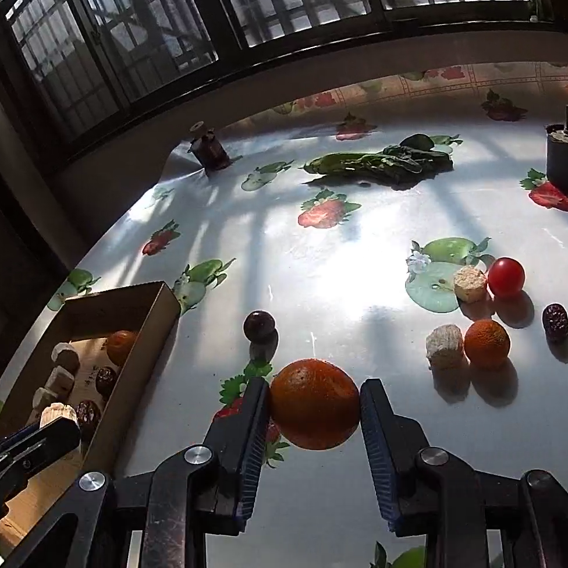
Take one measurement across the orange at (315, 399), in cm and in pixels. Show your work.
True span: about 3.2 cm
Opposite edges: (315, 358), (315, 450)
Apparent span = 450 - 358 = 92 px
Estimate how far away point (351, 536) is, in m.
0.163
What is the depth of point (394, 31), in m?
0.921
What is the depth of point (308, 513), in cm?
18.0
